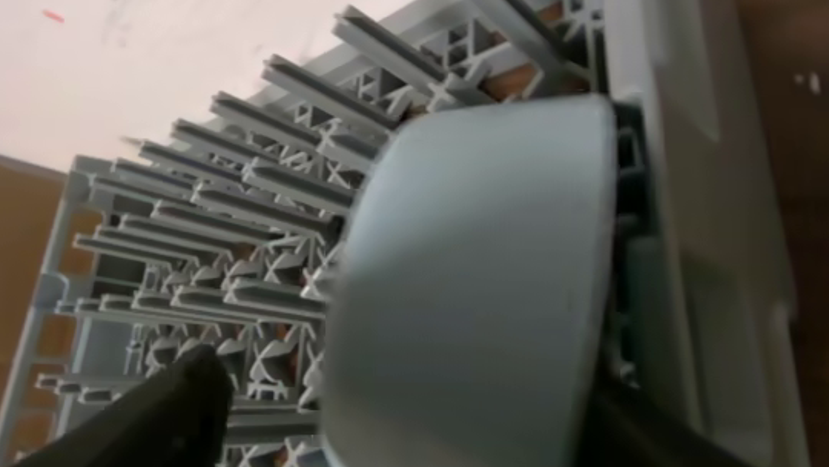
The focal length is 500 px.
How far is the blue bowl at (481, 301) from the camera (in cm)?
8.3
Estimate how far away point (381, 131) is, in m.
0.28
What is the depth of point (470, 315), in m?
0.08
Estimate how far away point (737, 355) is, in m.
0.10
